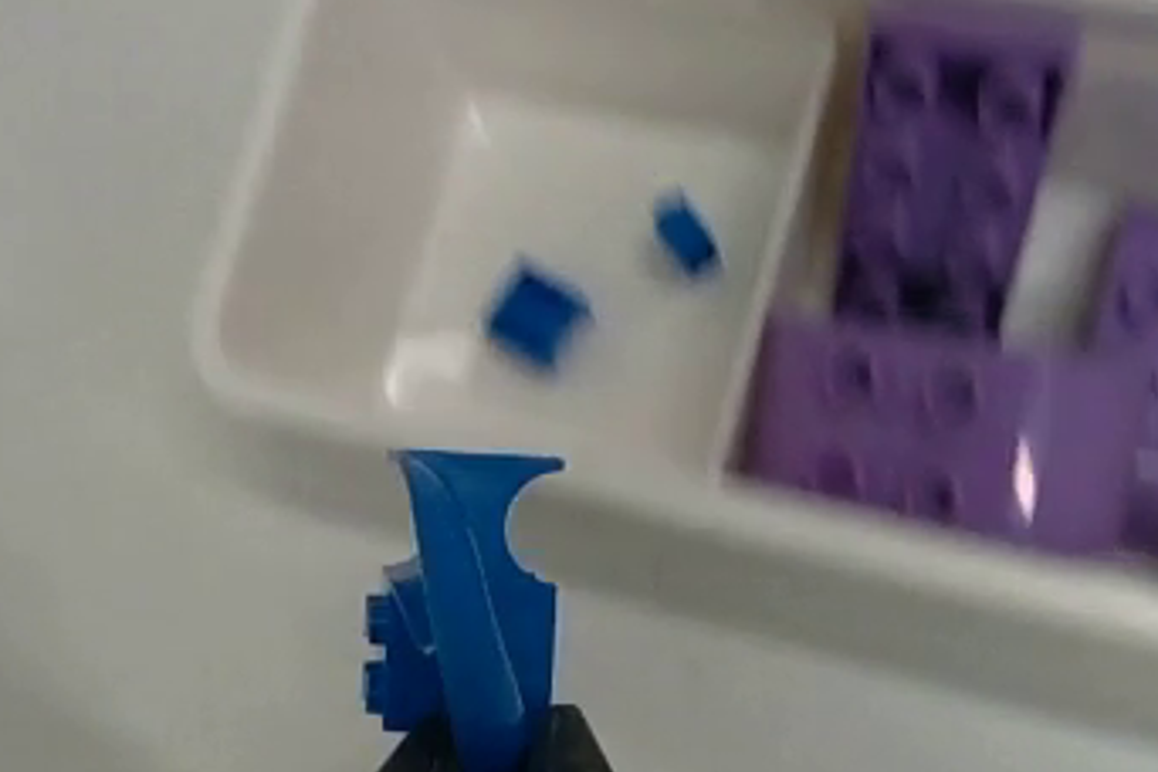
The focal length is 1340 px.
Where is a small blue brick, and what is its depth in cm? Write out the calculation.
Position in the image: (540, 309)
Opposite edges: (516, 357), (559, 281)
Size in pixels = √((559 - 516)² + (357 - 281)²) = 87 px
Actual size ≈ 1.7 cm
Distance = focal length × actual size / size in pixels = 1340 × 1.7 / 87 = 26.2 cm
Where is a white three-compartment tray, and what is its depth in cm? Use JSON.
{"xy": [502, 66], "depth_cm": 26.9}
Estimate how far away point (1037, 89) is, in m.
0.198
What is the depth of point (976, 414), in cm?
19.6
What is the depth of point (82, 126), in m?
0.312
